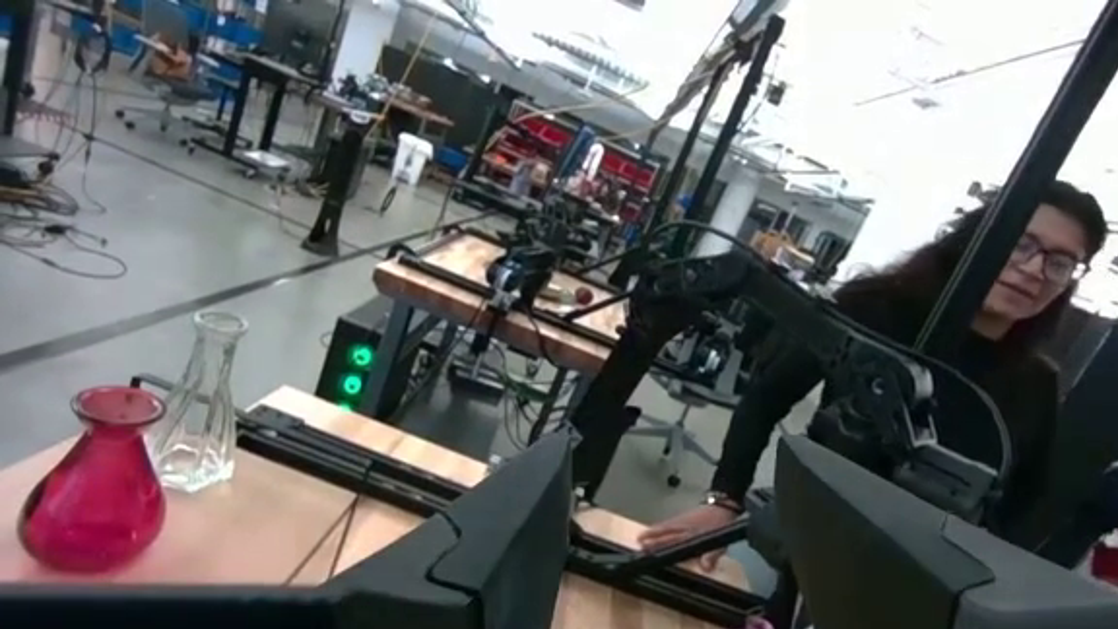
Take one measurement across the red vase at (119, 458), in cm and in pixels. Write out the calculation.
Real size ~ 10.6 cm
Opposite edges: (68, 569), (149, 394)
Size in pixels = sqrt((149 - 68)**2 + (569 - 394)**2) = 193 px
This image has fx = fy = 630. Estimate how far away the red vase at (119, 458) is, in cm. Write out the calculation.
Distance from the camera = focal length * real size / size in pixels = 630 * 10.6 / 193 = 34.6 cm
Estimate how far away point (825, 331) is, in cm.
57.2
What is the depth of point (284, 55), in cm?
481.7
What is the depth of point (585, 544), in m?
0.85
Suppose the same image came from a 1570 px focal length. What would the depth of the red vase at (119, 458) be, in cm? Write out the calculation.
Distance from the camera = focal length * real size / size in pixels = 1570 * 10.6 / 193 = 86.2 cm
